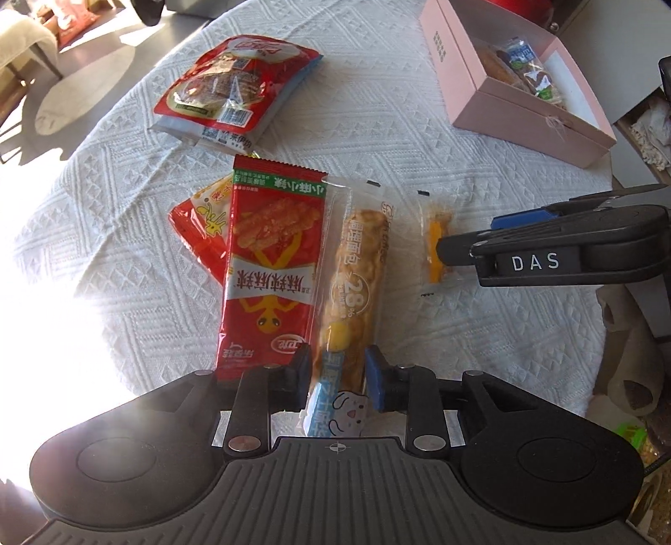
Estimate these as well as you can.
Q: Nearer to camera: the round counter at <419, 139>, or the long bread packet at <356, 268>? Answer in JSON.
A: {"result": "long bread packet"}
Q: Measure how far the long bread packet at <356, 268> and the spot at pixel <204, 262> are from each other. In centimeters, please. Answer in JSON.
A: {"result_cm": 9.4}
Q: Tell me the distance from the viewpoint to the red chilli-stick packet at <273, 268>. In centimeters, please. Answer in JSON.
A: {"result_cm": 18.1}
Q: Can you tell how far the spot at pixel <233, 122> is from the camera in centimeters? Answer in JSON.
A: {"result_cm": 19.3}
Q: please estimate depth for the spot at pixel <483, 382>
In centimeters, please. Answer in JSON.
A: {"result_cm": 8.6}
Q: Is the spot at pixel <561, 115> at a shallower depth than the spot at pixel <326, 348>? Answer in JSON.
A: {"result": false}
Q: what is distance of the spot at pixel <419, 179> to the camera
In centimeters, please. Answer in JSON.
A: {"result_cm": 23.5}
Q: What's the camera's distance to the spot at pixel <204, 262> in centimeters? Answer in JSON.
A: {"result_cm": 18.2}
